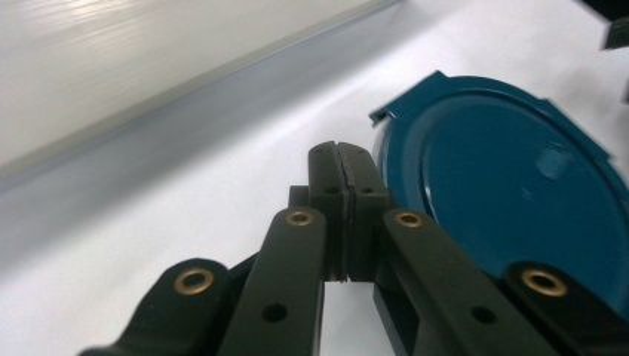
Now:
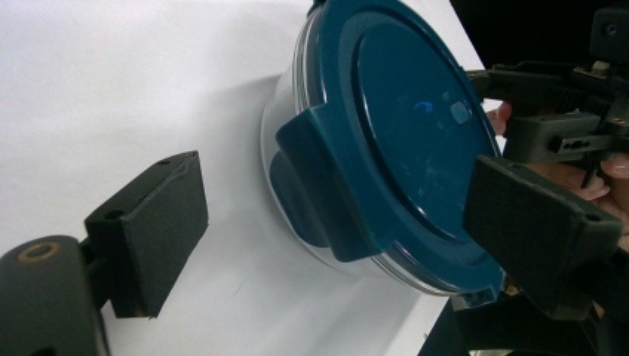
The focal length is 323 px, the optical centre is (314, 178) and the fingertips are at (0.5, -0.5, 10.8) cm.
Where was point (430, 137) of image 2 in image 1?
[514, 210]
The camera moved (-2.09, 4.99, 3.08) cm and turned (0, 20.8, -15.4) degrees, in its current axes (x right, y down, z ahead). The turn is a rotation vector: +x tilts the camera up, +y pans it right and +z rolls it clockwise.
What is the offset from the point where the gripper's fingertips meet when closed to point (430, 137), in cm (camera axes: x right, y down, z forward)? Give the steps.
In image 1: (514, 210)
Lens distortion: small
Without the rotation = (514, 210) rotated by (0, -20.8, 15.4) degrees = (365, 237)
Shift in y = 237 - 137 = 100 px
Pixels from centre = 237 - 178 = 59 px
Depth = (focal length × move down - pixels from centre × move ahead) / shift = (323 × 4.99 - 59 × 3.08) / 100 = (1611.77 - 181.72) / 100 = 1430.05 / 100 = 14.3 cm
Right of the camera = (x - centre x) × depth / focal length = (430 - 314) × 14.3 / 323 = 5.1 cm
Down from the camera = (y - centre y) × depth / focal length = (137 - 178) × 14.3 / 323 = -1.8 cm
Offset = (right, down, depth) - fingertips = (5.1, -1.8, 14.3) - (0.5, -0.5, 10.8) = (4.6, -1.3, 3.5) cm
If I closed now, would that point be between the fingertips? no
